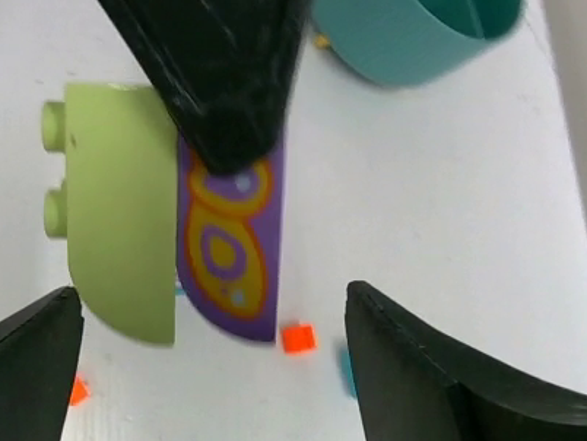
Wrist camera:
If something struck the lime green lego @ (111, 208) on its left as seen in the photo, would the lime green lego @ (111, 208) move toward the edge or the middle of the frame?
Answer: the middle
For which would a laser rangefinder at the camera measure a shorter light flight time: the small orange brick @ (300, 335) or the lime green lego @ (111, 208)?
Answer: the lime green lego
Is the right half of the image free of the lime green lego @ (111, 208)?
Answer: yes
